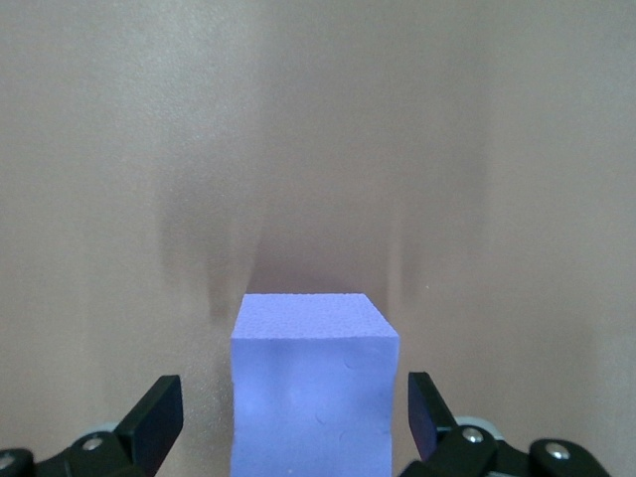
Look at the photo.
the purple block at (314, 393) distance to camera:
13.7cm
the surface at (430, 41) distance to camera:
18.5cm
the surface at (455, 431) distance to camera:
10.6cm
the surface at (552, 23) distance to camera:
19.0cm
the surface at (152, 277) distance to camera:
18.5cm
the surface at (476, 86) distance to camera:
19.0cm
